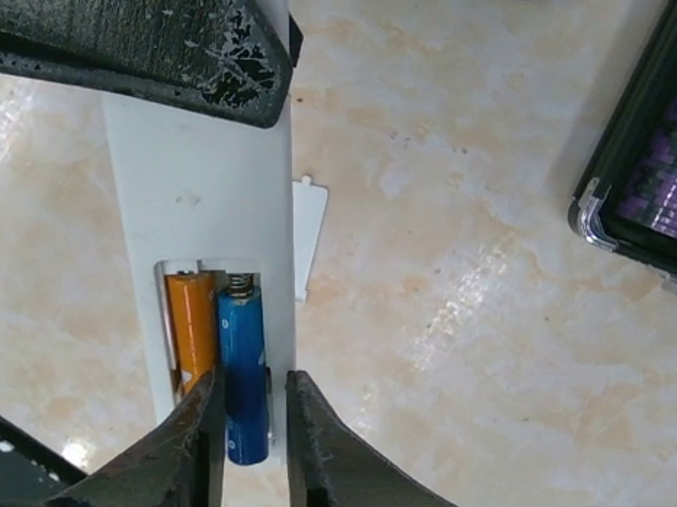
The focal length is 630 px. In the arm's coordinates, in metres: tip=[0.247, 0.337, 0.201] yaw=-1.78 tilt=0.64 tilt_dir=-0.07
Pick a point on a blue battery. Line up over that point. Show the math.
Blue battery: at (240, 310)
Spot straight below the gripper: (256, 379)
Gap right in the picture ≈ -0.003 m
Gap up in the picture ≈ 0.019 m
Picture right, in the arm's axes = (cos(yaw), sin(yaw)) = (cos(-1.78), sin(-1.78)) = (-0.208, -0.978)
Picture up, in the arm's axes = (-sin(yaw), cos(yaw)) = (0.978, -0.208)
Move = gap right × picture right + gap up × picture up = -0.003 × (-0.208, -0.978) + 0.019 × (0.978, -0.208) = (0.019, -0.001) m
Target = tip + move = (0.247, 0.337) + (0.019, -0.001) = (0.266, 0.336) m
Distance to move = √(0.019² + (-0.001)²) = 0.019 m
Lined up already (within 0.02 m)? 0.019 < 0.02, so yes
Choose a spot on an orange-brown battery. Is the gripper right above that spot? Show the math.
Orange-brown battery: at (189, 288)
Spot straight below the gripper: (256, 379)
Gap right in the picture ≈ -0.014 m
Gap up in the picture ≈ 0.024 m
Picture right, in the arm's axes = (cos(yaw), sin(yaw)) = (cos(-1.78), sin(-1.78)) = (-0.208, -0.978)
Picture up, in the arm's axes = (-sin(yaw), cos(yaw)) = (0.978, -0.208)
Move = gap right × picture right + gap up × picture up = -0.014 × (-0.208, -0.978) + 0.024 × (0.978, -0.208) = (0.026, 0.009) m
Target = tip + move = (0.247, 0.337) + (0.026, 0.009) = (0.273, 0.346) m
Distance to move = √(0.026² + 0.009²) = 0.028 m
Lined up (within 0.02 m)? 0.028 ≥ 0.02, so no
